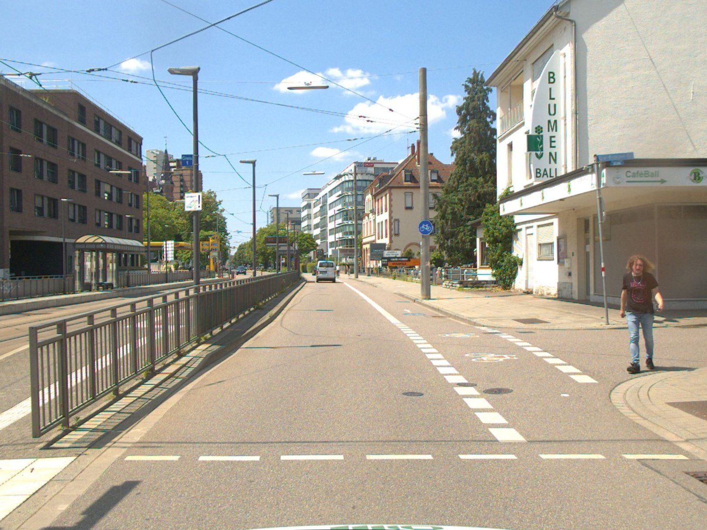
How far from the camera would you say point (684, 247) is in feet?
62.7

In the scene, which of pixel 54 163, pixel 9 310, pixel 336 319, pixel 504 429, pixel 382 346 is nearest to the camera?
pixel 504 429

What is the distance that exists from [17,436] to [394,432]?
3.28m

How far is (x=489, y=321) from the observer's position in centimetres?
1811

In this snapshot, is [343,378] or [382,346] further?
[382,346]

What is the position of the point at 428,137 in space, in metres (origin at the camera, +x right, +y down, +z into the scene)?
(3.14, -5.10, 29.81)

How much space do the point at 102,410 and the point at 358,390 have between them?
9.43ft

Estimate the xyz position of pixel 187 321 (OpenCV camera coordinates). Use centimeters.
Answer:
(-260, 85, 1116)

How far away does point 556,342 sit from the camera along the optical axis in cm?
1296

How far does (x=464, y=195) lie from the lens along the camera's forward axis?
5450 cm

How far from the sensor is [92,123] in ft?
234

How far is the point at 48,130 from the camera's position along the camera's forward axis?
61.1 meters

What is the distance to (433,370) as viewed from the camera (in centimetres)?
995

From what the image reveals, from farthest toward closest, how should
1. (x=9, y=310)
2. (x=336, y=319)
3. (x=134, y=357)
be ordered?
(x=9, y=310) → (x=336, y=319) → (x=134, y=357)

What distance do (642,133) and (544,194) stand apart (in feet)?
19.9

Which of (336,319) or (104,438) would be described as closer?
(104,438)

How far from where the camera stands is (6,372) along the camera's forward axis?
9280mm

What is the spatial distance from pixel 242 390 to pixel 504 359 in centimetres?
437

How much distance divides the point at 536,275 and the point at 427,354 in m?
19.3

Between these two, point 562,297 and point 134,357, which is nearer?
point 134,357

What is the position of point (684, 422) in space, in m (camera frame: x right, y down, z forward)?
(3.18, 1.45, 6.89)

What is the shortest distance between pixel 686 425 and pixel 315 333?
9.55 m

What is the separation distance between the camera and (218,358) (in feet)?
36.3
